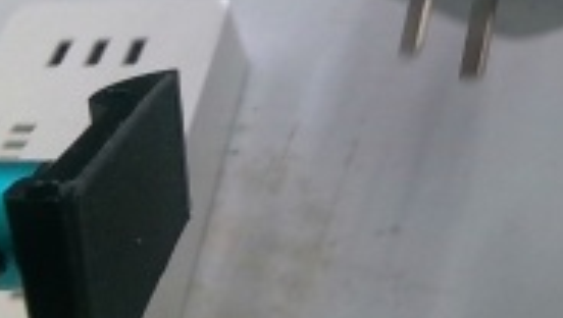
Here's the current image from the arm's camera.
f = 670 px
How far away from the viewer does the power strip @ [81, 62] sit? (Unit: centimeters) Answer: 23.3 centimeters
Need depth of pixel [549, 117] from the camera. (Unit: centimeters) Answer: 21.6 centimeters
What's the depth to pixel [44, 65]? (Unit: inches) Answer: 9.2 inches
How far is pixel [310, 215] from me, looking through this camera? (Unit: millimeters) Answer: 211 millimeters
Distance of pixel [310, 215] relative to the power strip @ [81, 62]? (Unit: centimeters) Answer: 9.5 centimeters
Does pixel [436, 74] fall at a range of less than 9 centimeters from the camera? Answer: no
